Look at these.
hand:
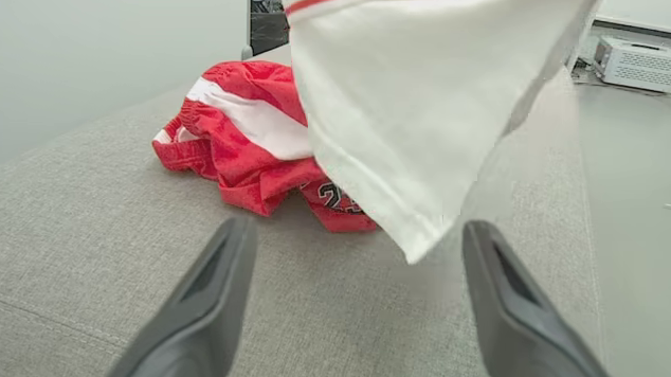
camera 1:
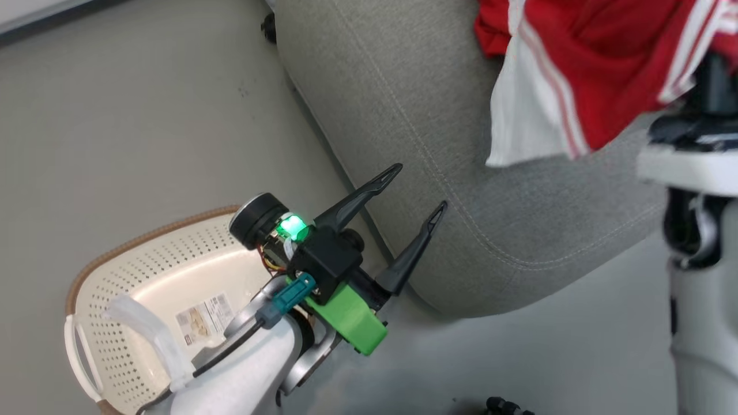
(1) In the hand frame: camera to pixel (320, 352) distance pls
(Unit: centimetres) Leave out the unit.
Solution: 29.2
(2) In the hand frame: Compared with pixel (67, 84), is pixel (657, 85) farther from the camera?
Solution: Yes.
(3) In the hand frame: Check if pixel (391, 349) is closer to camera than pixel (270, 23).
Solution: Yes.
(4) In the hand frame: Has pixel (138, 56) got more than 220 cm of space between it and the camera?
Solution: No.
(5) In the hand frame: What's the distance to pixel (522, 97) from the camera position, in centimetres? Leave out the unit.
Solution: 18.3
